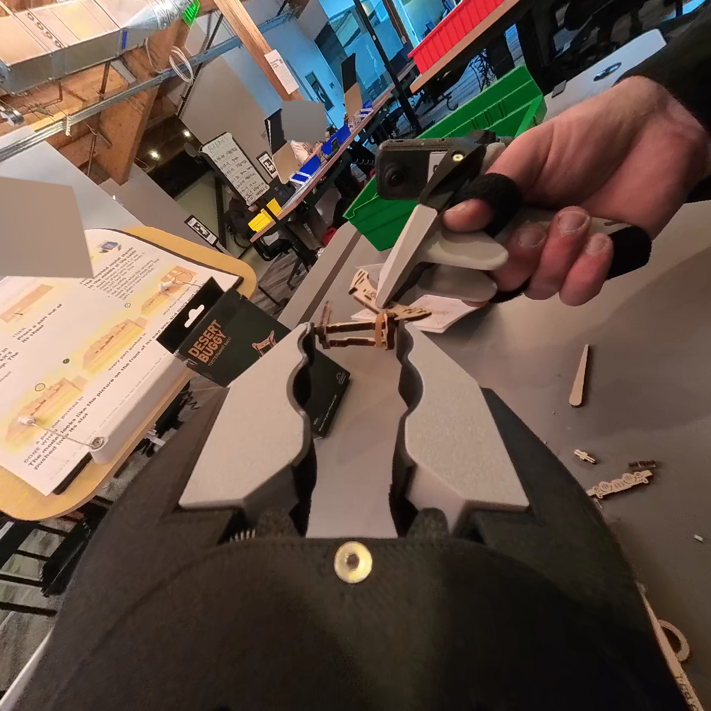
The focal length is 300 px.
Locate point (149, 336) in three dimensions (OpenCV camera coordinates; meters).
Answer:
(-0.237, -0.022, 0.343)

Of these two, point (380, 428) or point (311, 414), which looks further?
point (311, 414)

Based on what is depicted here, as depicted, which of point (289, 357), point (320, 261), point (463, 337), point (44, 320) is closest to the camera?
point (289, 357)

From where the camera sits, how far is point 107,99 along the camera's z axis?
369.2cm

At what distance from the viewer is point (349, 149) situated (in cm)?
317.7

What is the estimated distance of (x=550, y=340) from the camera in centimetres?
25.0

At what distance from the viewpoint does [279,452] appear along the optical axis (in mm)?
72

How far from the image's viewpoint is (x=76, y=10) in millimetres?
2557

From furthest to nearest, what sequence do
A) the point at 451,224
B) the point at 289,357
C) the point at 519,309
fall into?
the point at 519,309 → the point at 451,224 → the point at 289,357

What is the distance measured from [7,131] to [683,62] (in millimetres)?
5473

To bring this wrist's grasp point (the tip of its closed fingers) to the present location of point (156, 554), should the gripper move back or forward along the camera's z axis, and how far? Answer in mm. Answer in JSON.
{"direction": "back", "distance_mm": 98}

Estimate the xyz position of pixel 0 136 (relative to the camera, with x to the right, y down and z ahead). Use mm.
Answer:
(-3787, -2340, 3186)

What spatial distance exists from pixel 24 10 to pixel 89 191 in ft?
5.725

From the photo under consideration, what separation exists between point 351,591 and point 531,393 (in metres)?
0.232

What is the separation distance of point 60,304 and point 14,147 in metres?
4.755

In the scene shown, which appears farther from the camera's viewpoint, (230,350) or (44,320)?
(44,320)

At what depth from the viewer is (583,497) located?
0.063m

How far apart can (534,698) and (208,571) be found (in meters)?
0.048

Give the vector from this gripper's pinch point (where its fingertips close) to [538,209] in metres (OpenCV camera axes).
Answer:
(0.114, -0.076, 0.035)

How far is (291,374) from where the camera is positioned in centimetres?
9.8

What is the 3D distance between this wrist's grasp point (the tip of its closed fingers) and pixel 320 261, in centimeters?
77.5

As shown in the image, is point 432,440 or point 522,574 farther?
point 432,440

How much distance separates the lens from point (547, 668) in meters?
0.039

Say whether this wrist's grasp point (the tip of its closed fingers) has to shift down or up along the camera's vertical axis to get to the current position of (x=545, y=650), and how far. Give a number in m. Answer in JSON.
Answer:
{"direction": "down", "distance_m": 0.055}

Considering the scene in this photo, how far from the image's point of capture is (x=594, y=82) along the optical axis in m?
0.487

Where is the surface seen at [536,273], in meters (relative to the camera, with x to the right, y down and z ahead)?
(0.112, -0.051, 0.186)

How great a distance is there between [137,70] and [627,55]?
234.77 inches
